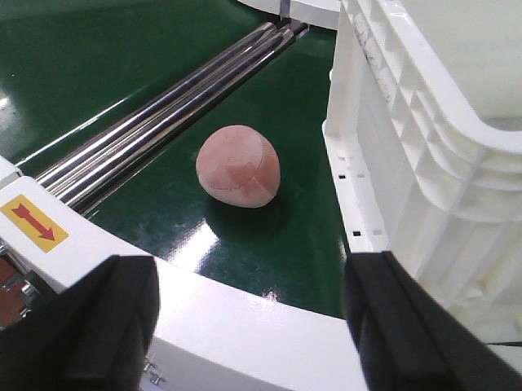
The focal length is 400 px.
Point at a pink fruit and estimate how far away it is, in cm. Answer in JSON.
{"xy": [238, 165], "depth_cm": 38.6}
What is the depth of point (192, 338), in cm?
30.1
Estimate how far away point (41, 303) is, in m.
0.40
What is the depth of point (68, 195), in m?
0.47
